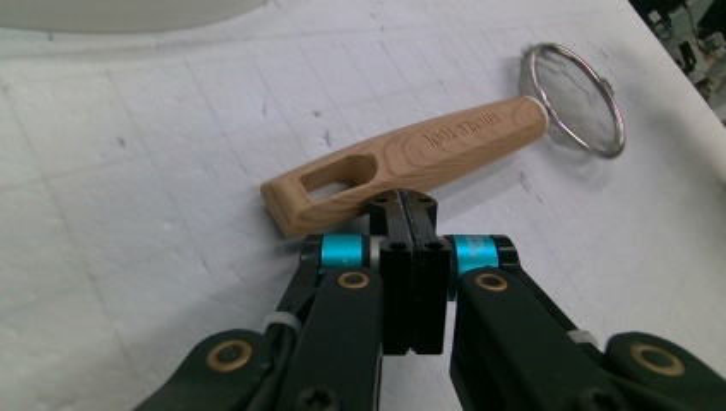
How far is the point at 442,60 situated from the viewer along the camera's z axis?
16.9 cm

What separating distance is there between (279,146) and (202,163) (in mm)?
22

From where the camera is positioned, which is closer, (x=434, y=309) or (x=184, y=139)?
(x=434, y=309)

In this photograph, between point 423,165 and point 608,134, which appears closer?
point 423,165

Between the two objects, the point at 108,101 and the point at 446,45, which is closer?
the point at 108,101

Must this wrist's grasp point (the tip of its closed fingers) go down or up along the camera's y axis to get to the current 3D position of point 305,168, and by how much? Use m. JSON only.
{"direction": "up", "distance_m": 0.017}

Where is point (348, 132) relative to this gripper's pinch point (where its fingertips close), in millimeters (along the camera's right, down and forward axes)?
(-14, -32, 10)

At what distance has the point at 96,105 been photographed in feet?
0.29

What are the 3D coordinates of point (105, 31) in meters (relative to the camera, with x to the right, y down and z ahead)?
(-0.067, -0.045, 0.096)

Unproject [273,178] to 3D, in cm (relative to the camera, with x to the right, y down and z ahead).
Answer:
(-2.3, -0.7, 9.7)

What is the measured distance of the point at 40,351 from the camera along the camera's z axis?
0.217ft

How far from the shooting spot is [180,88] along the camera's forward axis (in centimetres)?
10.0

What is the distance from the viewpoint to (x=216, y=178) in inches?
3.74

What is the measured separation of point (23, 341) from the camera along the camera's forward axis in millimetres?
66

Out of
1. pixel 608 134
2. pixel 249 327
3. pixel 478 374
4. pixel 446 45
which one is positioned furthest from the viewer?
pixel 608 134

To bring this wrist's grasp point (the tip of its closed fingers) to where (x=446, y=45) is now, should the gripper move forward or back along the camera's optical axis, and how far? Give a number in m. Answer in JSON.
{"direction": "forward", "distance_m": 0.062}

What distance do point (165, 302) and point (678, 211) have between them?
28.9cm

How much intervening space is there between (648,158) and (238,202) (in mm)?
268

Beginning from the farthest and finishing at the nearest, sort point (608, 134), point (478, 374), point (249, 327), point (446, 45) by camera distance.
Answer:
1. point (608, 134)
2. point (446, 45)
3. point (249, 327)
4. point (478, 374)

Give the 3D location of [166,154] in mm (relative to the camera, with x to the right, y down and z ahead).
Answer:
(-48, -12, 91)

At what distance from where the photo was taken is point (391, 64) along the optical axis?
149mm

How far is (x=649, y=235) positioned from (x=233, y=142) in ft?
0.71

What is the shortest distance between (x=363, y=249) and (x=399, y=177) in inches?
1.19

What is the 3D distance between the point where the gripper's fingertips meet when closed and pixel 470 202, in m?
0.04

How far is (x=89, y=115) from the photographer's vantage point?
0.283 feet

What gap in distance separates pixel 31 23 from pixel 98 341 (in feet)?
0.25

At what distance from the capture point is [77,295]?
2.83 inches
